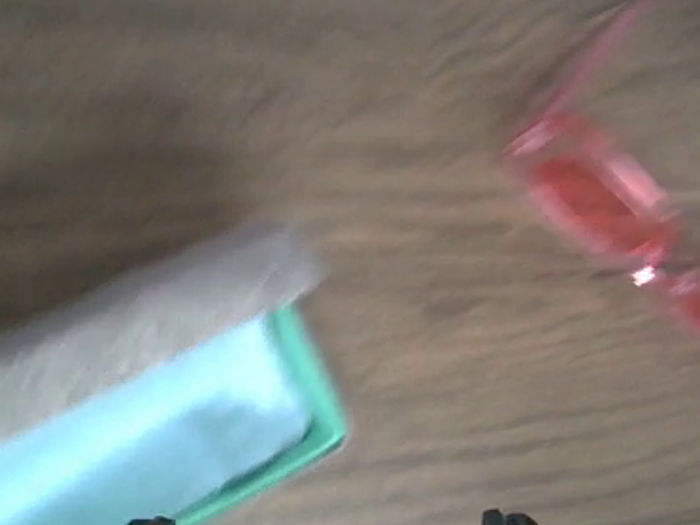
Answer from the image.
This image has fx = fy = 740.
Depth to the surface at (557, 182), please. (Unit: meters) 0.289 m
Give me the range from the camera to the surface at (361, 21). (Unit: meters) 0.273 m
Depth reading at the surface at (268, 355) (meters)? 0.248 m
Give me the depth of the surface at (134, 170). (Unit: meters) 0.250 m
